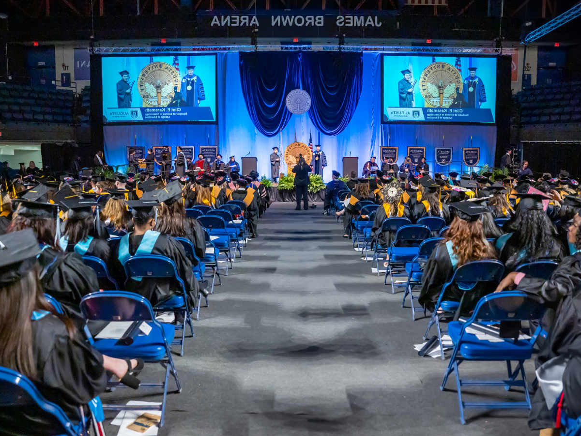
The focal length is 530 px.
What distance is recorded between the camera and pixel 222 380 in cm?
399

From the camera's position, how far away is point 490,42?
21817 millimetres

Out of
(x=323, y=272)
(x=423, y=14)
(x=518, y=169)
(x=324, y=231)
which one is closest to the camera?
(x=323, y=272)

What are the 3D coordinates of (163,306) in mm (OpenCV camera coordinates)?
(-1085, 759, 4496)

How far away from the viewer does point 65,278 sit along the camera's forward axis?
133 inches

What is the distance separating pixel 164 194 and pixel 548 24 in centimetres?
1820

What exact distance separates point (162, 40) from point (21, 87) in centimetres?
640

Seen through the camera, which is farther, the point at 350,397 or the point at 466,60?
the point at 466,60

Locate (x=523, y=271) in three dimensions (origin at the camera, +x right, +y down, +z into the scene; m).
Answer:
(1.79, 0.41, 4.03)

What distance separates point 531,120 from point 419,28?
6.05 meters

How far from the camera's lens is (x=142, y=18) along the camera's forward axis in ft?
68.5

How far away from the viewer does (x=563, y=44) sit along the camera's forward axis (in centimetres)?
2365

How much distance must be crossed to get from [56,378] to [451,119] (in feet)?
63.6

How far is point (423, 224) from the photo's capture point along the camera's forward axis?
286 inches

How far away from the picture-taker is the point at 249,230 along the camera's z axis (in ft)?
37.4

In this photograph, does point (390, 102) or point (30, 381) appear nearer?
point (30, 381)

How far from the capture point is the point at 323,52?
19684 millimetres

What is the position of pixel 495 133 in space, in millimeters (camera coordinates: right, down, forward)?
(7835, -3217, 20131)

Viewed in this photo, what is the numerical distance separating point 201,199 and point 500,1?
19.8 m

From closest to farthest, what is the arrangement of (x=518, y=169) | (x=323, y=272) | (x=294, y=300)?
1. (x=294, y=300)
2. (x=323, y=272)
3. (x=518, y=169)

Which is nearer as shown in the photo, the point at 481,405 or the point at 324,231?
the point at 481,405

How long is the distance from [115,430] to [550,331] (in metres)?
2.56

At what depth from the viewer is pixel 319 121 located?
20340 millimetres
